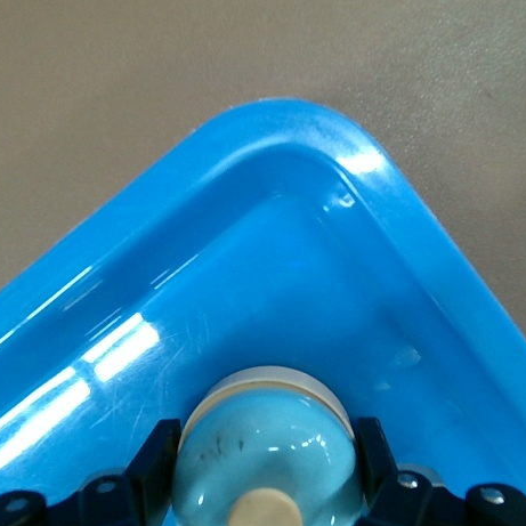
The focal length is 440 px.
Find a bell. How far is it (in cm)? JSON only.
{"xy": [265, 451], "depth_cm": 12.1}
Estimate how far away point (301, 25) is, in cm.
15.1
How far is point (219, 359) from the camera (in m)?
0.159
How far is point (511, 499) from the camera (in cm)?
10.2
